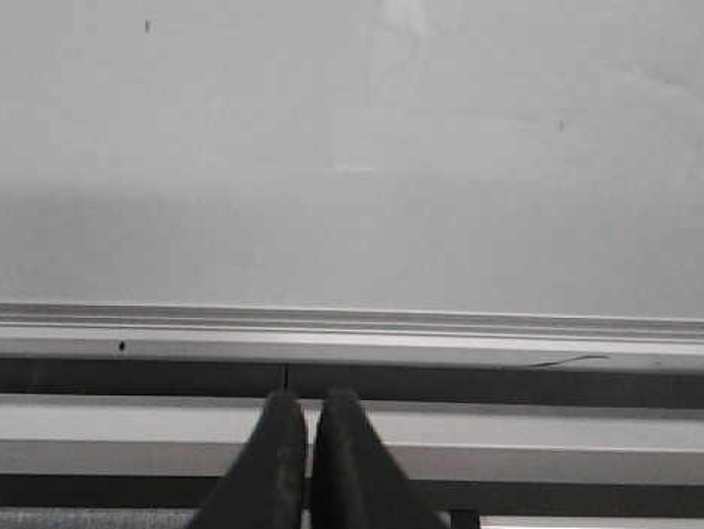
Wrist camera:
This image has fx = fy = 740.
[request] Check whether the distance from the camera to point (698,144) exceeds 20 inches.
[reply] Nope.
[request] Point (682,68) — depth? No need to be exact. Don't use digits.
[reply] Eight inches.
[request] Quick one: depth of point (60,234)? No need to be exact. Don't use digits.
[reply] Nine inches.
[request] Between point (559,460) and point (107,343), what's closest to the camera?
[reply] Point (107,343).
